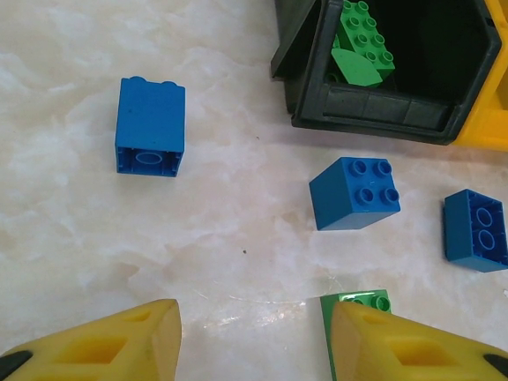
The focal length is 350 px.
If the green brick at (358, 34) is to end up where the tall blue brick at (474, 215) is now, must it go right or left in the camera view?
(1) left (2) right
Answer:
2
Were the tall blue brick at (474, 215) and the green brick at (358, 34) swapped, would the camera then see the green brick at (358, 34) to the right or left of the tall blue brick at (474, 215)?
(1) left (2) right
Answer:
2
